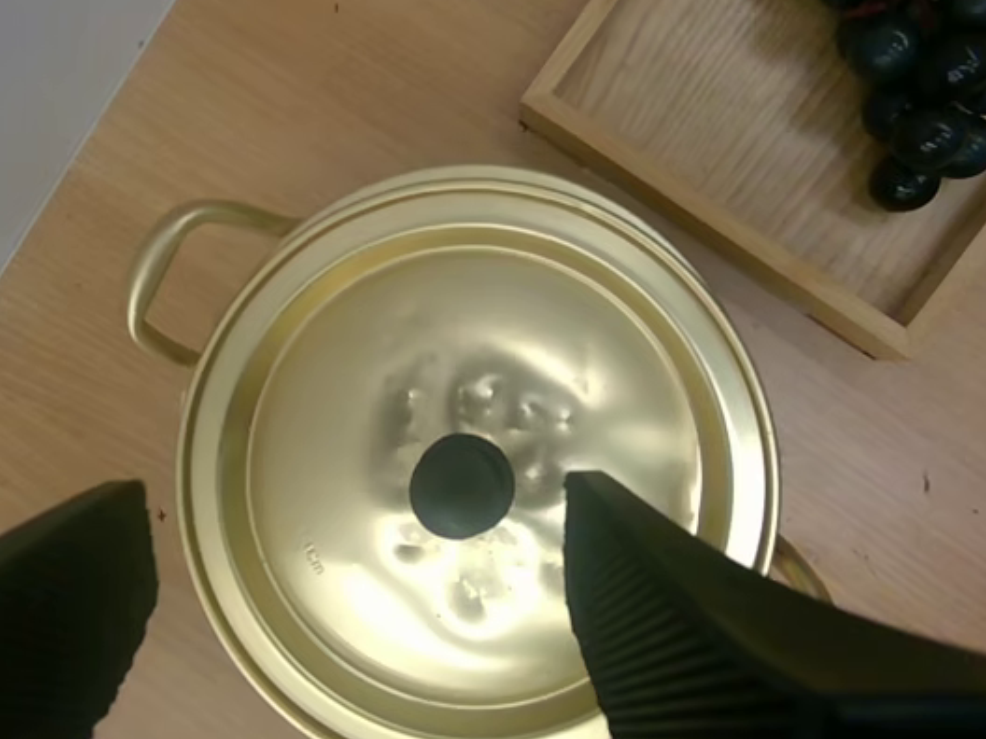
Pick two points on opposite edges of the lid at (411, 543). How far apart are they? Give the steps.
Real size ~ 17.3 cm
Edge pixels: (279, 708), (658, 239)
Size in the image = sqrt((658 - 279)**2 + (708 - 239)**2) = 603 px
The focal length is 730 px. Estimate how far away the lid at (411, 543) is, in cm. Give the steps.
Depth = focal length * real size / size in the image = 730 * 17.3 / 603 = 20.9 cm
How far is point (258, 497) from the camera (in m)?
0.219
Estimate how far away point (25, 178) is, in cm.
29.6
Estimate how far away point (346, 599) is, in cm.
21.4
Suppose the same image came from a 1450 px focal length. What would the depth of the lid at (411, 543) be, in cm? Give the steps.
Depth = focal length * real size / size in the image = 1450 * 17.3 / 603 = 41.6 cm
